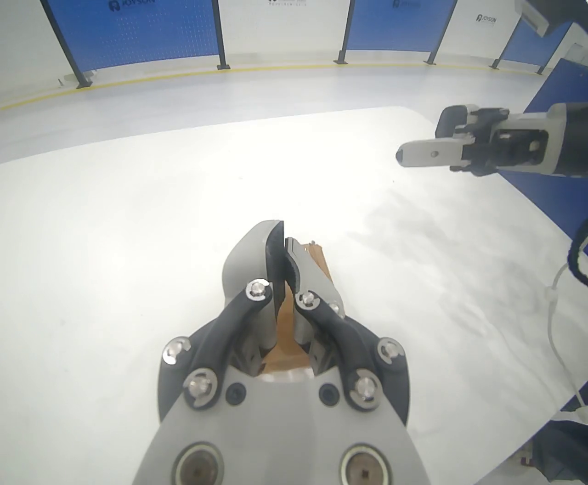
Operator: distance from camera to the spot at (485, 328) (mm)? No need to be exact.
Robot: Around 228 millimetres.
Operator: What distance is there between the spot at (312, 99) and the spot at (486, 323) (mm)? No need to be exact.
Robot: Best guess: 2381 millimetres.
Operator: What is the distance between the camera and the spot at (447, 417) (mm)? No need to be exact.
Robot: The spot at (447, 417) sits about 180 millimetres away.
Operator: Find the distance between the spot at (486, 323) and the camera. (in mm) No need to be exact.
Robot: I'd estimate 231 millimetres.
